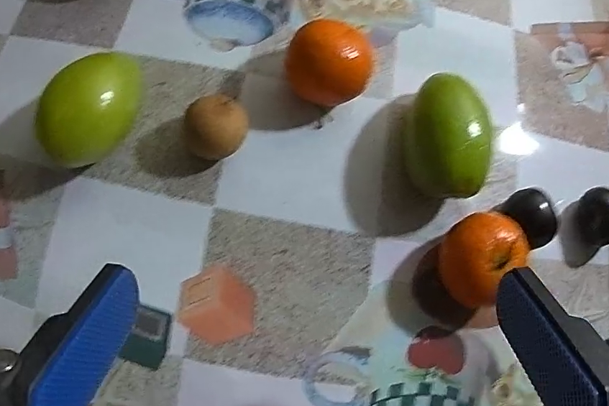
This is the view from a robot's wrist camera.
1. Can I get the width of the small brown fruit at <216, 126>? Answer in m. Just the number.
0.025
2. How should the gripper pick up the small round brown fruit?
Close the fingers gently around its sides so that it isn't bruised and doesn't roll away.
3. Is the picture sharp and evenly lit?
No, it is a bit soft and grainy, with dark shadows and a bright glare spot on the right.
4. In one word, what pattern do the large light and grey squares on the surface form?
Checkered
